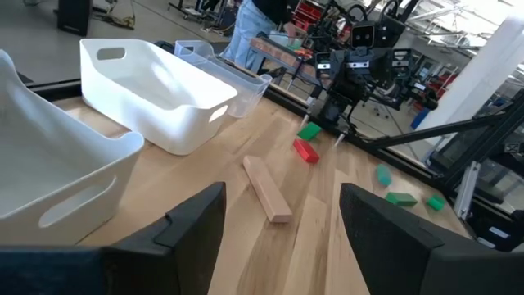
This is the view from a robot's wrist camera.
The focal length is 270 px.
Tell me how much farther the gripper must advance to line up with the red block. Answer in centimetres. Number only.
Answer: 38.4
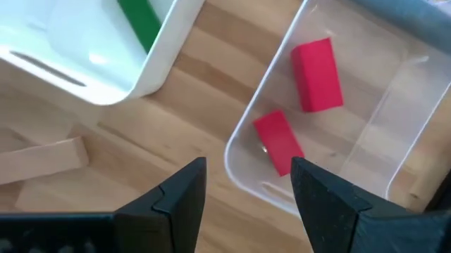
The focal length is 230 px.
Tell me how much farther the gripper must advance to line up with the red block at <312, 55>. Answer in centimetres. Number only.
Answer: 11.1
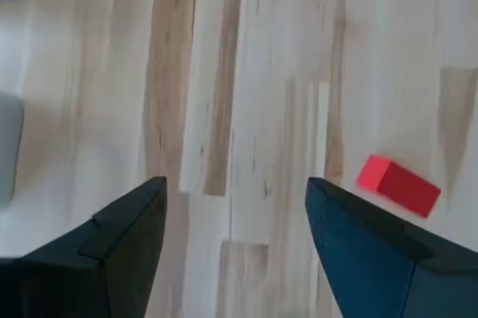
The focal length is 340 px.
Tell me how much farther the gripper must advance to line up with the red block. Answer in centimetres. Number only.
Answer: 15.4
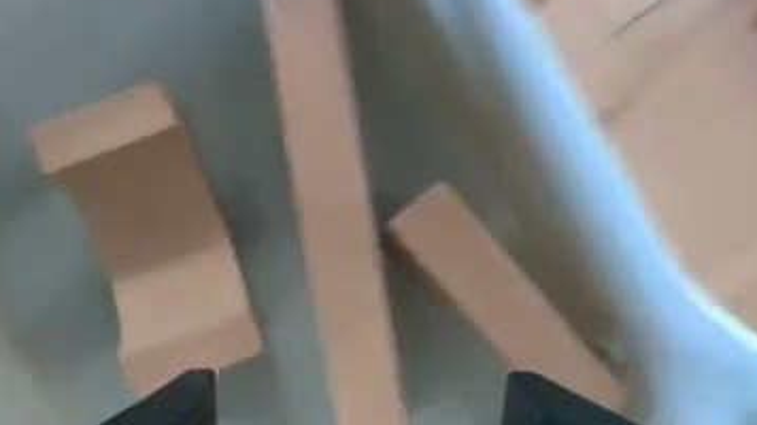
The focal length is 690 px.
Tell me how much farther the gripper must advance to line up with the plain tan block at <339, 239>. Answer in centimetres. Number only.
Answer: 4.1
